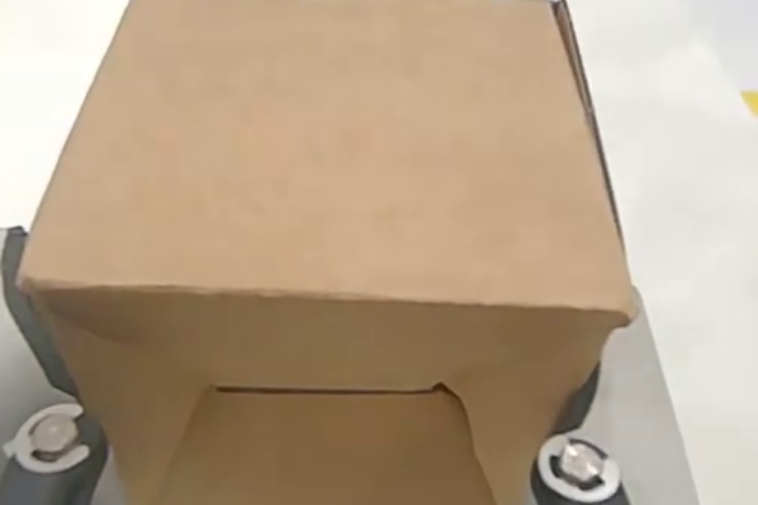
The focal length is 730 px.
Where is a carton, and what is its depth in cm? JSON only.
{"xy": [341, 157], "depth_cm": 10.5}
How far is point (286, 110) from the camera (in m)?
0.113
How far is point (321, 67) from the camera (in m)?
0.119
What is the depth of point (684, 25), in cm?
45.7
